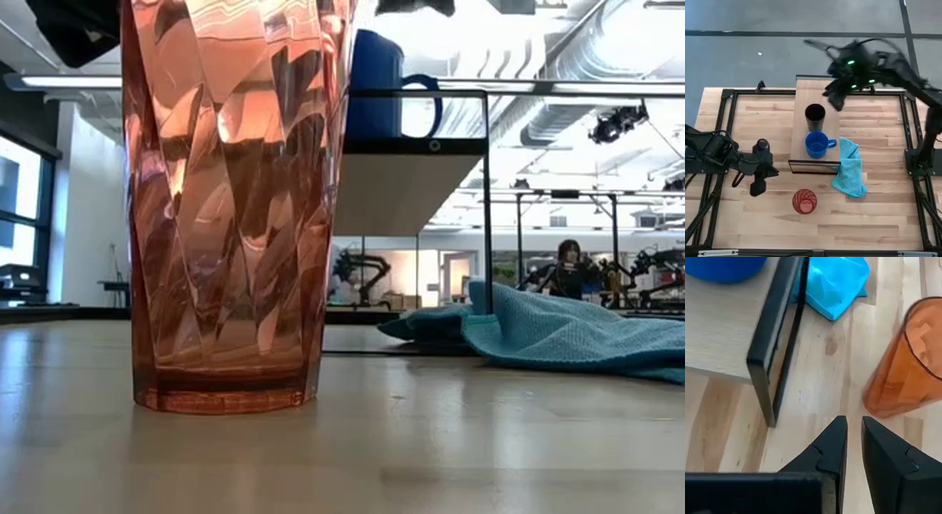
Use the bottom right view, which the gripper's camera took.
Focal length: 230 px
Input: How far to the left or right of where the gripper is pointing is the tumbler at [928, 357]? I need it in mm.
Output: Maybe 95 mm to the right.
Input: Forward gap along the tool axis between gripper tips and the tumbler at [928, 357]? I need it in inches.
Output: About 6.4 in along the axis.
